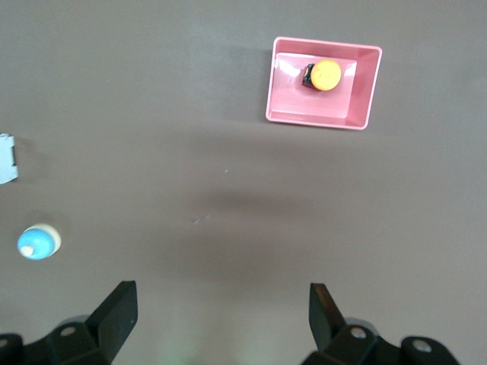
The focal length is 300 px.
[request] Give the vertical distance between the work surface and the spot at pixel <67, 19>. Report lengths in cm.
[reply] 0.0 cm
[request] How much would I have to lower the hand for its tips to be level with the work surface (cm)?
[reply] 35.4 cm
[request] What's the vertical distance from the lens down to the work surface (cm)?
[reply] 49.3 cm
